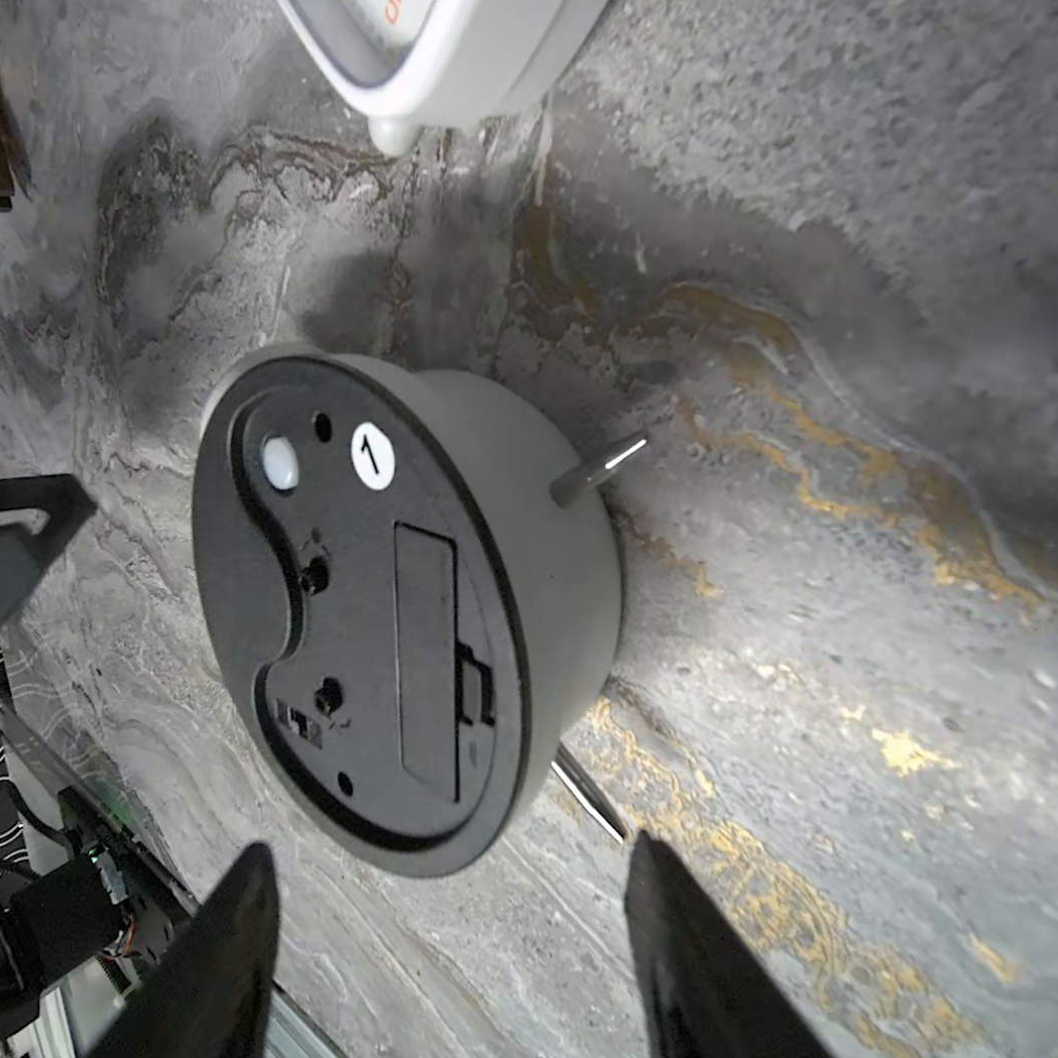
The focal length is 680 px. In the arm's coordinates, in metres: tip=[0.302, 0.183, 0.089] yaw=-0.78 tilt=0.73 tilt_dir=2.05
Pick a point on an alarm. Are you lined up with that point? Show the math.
Alarm: at (440, 4)
Going straight down, the gripper lands at: (699, 657)
Gap right in the image ≈ -0.036 m
Gap up in the image ≈ 0.119 m
Image right, in the arm's axes = (cos(yaw), sin(yaw)) = (cos(-0.78), sin(-0.78)) = (0.711, -0.703)
Image up, in the arm's axes = (-sin(yaw), cos(yaw)) = (0.703, 0.711)
Move = gap right * image right + gap up * image up = -0.036 * (0.711, -0.703) + 0.119 * (0.703, 0.711) = (0.058, 0.110) m
Goal = tip + move = (0.302, 0.183) + (0.058, 0.110) = (0.360, 0.293) m
Distance to move = sqrt(0.058^2 + 0.110^2) = 0.124 m
Lined up (within 0.02 m)? 0.124 >= 0.02, so no
